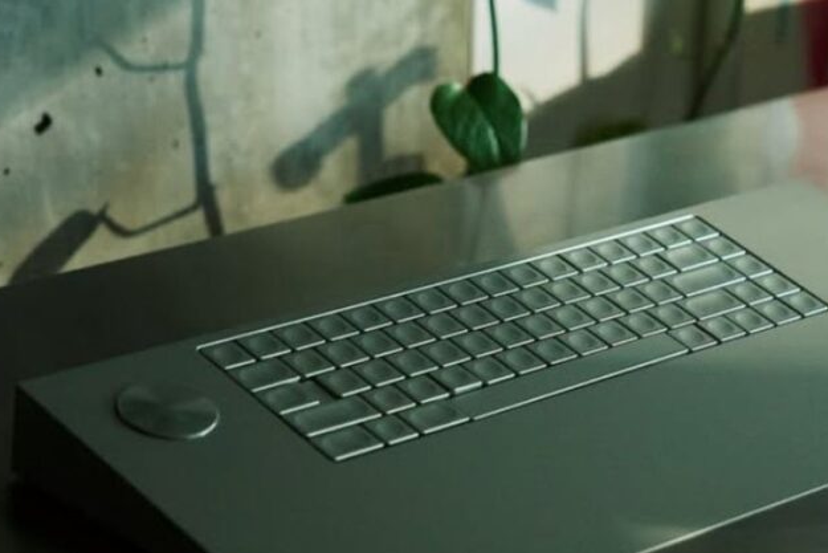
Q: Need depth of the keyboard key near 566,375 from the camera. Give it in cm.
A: The camera is 140.1 cm from the keyboard key near 566,375.
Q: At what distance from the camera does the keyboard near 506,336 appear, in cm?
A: I'd say 142.5 cm.
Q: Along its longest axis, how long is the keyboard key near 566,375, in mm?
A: Around 119 mm long.
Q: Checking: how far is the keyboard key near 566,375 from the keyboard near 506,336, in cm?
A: That's roughly 4.1 cm.
